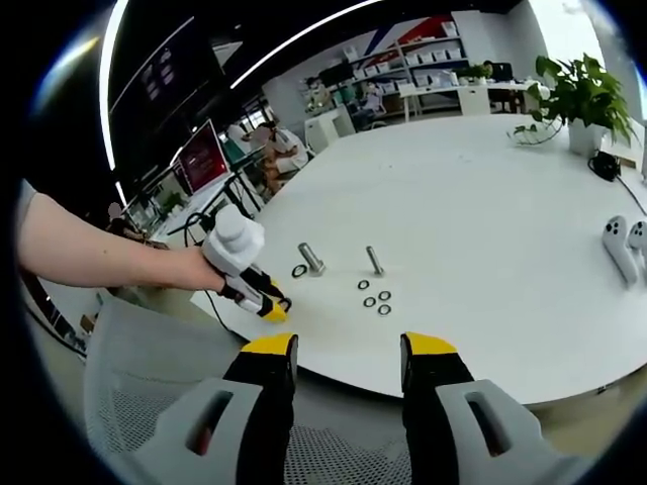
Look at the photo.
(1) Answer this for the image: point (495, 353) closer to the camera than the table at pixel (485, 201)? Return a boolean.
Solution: true
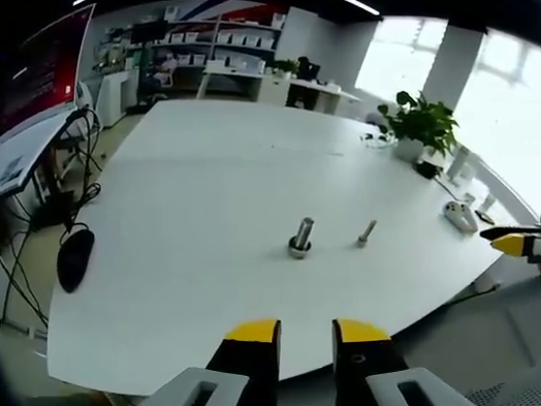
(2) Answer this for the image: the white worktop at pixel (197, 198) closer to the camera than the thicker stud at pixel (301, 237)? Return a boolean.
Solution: false
